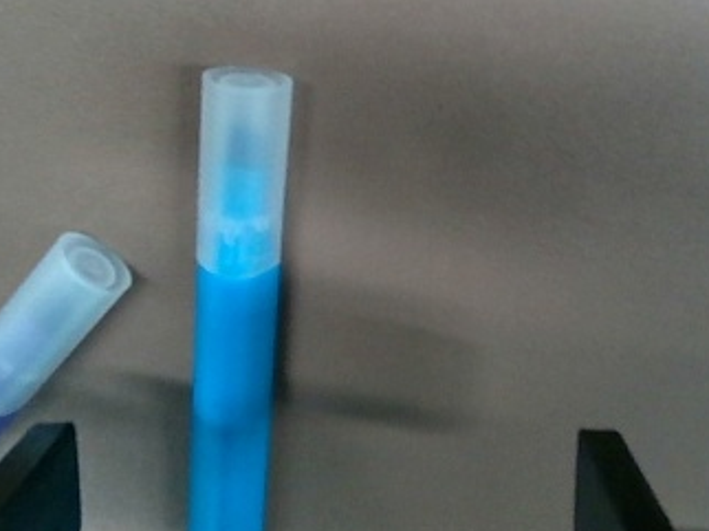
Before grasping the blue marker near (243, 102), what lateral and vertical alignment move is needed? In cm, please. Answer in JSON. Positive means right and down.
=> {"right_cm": -1.5, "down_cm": -6.8}
